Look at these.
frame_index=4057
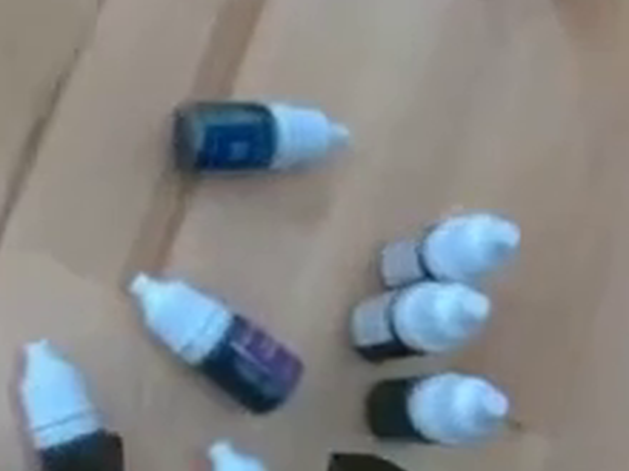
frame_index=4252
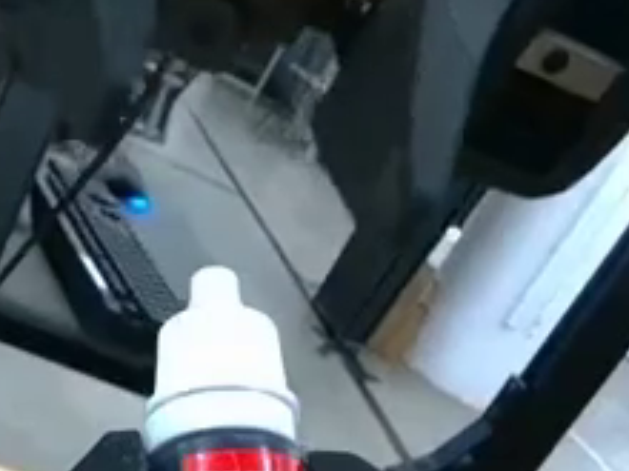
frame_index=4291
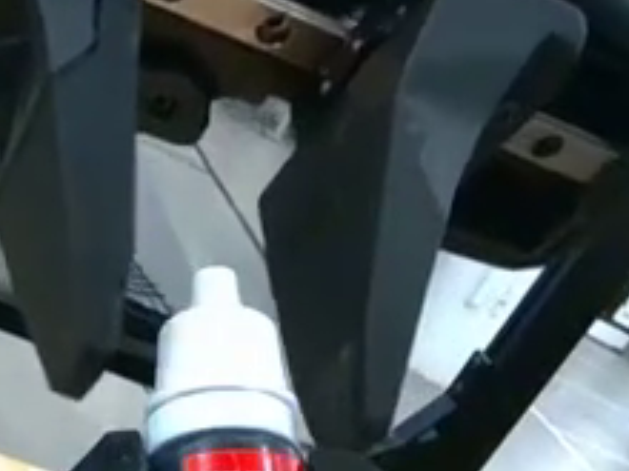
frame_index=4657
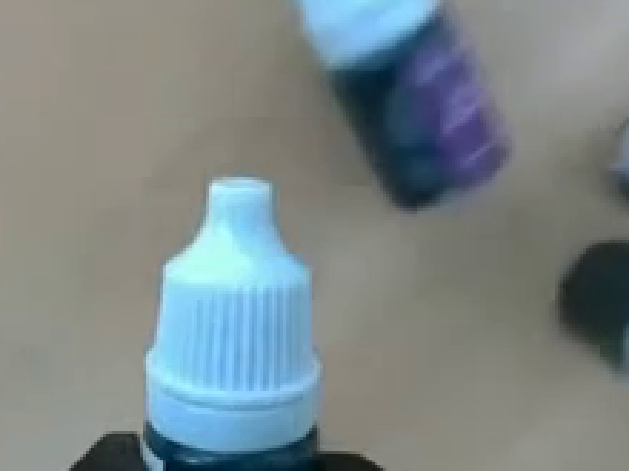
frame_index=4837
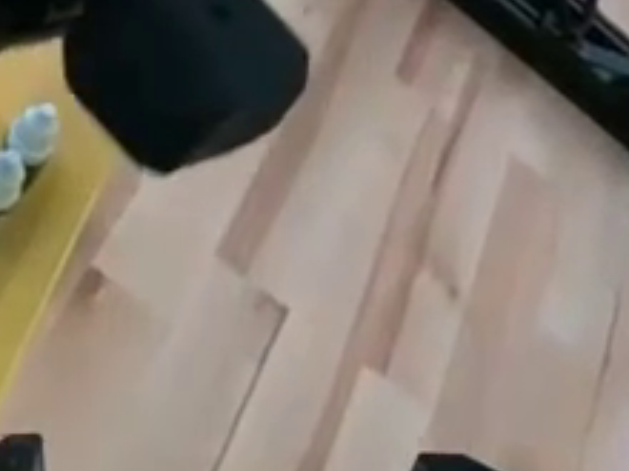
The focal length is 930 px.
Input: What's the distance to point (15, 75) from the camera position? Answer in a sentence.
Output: I'd say 39.5 centimeters.
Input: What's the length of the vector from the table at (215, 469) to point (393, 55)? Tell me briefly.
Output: approx 28.7 centimeters
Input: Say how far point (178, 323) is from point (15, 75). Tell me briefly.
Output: 13.0 centimeters
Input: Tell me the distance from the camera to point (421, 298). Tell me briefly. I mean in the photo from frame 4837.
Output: 47.9 centimeters or so.
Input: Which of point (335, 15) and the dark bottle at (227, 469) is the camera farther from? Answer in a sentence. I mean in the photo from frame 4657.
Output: Point (335, 15) is deeper.
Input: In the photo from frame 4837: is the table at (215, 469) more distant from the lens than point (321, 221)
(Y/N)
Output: N
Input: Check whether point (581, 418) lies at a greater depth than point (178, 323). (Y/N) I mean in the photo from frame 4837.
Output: Y
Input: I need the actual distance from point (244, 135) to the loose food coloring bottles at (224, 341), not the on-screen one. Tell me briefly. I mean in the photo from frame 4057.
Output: Approximately 5.5 centimeters.
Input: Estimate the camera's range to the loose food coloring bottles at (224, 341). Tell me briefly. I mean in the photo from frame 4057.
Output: About 23.2 centimeters.
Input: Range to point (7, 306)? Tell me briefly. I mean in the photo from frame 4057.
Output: Approximately 22.5 centimeters.
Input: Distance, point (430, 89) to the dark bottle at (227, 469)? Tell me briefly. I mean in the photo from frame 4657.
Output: Around 6.3 centimeters, point to point.
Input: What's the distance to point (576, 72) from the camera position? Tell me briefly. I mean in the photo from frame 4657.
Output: Estimated at 15.4 centimeters.
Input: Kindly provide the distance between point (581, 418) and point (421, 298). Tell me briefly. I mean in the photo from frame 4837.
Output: About 11.1 centimeters, straight-line.
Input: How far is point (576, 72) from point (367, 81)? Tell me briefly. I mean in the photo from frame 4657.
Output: Somewhere around 4.0 centimeters.
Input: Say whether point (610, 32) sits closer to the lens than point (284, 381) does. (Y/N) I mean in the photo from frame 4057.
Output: N
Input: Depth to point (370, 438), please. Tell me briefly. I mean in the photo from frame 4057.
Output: Somewhere near 26.4 centimeters.
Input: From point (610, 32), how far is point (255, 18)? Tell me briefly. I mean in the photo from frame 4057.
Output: Looks like 12.9 centimeters.
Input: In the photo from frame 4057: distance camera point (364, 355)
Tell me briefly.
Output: Maybe 26.5 centimeters.
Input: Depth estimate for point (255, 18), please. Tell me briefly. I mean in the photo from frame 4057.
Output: Looks like 27.6 centimeters.
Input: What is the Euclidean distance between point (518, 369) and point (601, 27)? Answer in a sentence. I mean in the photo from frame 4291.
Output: It's about 42.4 centimeters.
